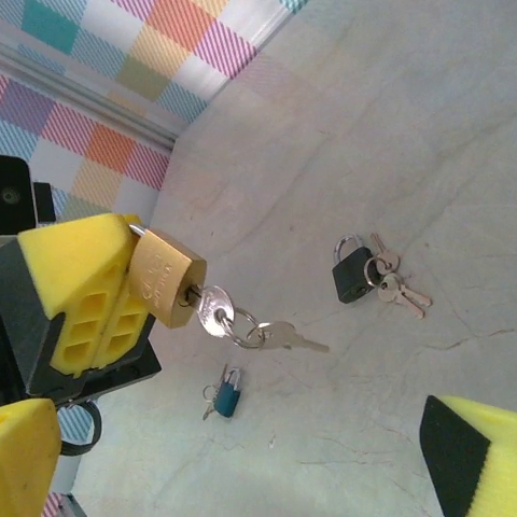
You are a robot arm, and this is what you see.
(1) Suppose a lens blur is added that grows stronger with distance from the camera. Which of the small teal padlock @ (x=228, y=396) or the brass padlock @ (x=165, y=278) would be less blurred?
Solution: the brass padlock
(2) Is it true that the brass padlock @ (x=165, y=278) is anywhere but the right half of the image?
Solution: yes
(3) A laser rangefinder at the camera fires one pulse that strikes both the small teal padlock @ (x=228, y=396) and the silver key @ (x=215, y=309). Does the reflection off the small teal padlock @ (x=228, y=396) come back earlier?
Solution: no
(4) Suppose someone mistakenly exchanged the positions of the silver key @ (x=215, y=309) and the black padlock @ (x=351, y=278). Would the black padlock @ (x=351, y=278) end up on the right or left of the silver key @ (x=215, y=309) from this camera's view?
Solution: left
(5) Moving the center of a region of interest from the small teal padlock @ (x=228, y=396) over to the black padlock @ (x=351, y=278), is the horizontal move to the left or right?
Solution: right
